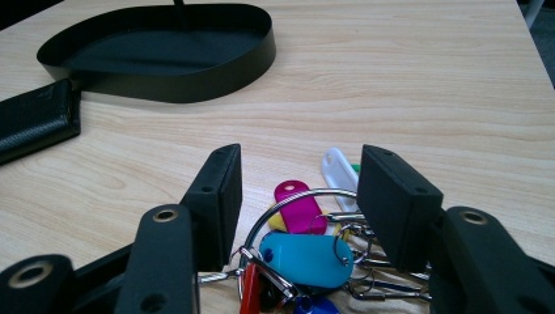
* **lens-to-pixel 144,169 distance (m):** 0.213
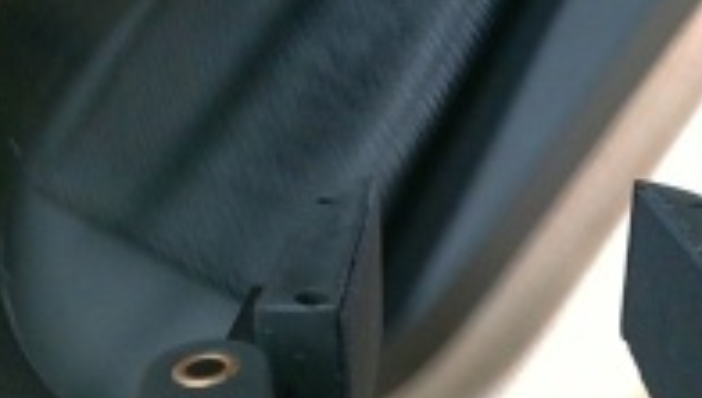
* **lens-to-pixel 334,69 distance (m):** 0.184
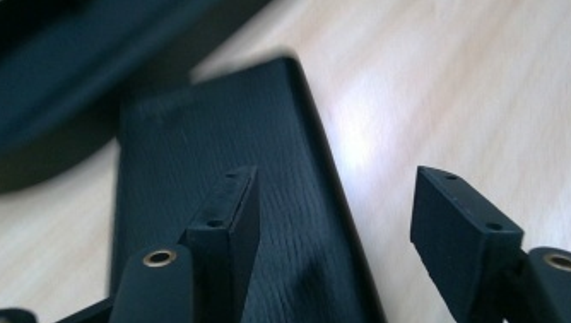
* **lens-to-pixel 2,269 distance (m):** 0.170
